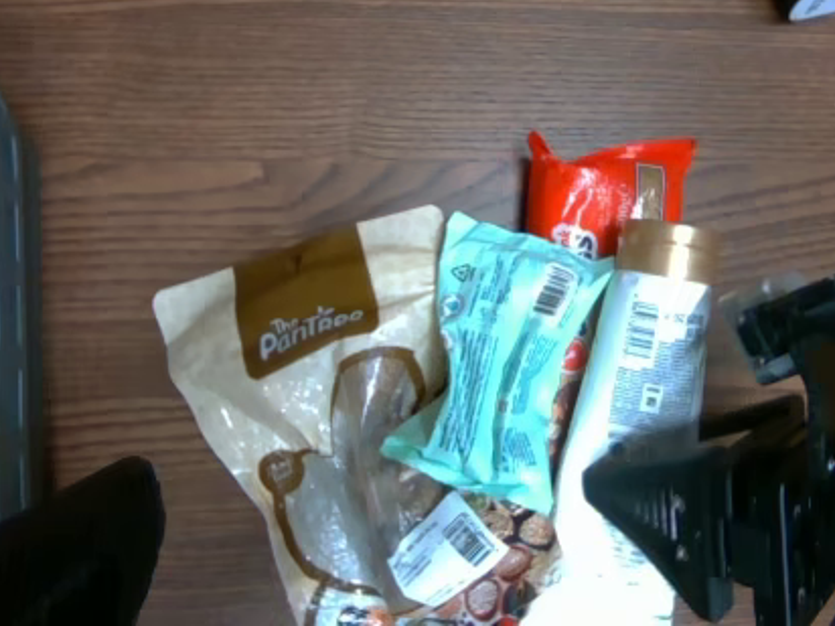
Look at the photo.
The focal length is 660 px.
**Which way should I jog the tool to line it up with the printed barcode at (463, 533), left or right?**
left

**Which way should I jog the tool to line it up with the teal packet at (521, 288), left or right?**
right

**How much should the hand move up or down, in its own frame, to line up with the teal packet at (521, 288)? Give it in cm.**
down by 7.6 centimetres

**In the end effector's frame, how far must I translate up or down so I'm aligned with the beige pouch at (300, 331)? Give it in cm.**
down by 9.7 centimetres

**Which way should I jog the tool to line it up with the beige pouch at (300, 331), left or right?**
left

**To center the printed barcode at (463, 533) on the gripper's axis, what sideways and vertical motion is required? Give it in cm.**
left by 1.7 centimetres, down by 17.8 centimetres

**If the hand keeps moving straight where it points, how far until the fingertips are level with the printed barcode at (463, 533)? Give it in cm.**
15.1 centimetres

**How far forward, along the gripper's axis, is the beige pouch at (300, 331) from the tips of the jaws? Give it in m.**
0.200 metres

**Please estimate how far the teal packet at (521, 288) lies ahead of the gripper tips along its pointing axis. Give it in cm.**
20.5 centimetres

